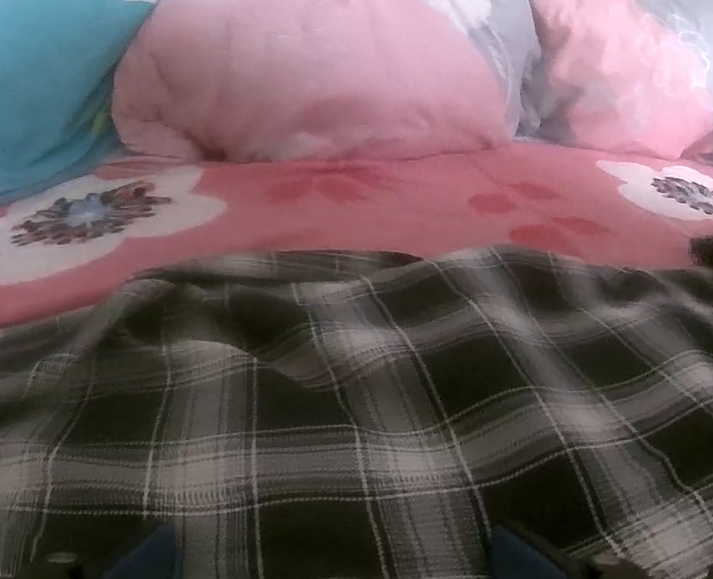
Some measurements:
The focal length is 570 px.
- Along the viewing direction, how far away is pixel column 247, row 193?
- 47.8 cm
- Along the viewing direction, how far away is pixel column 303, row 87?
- 49.5 cm
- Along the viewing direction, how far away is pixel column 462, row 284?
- 25.1 cm
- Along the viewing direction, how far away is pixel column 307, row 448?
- 17.0 cm
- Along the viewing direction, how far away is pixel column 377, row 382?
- 19.8 cm
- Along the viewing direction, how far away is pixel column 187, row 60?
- 46.7 cm
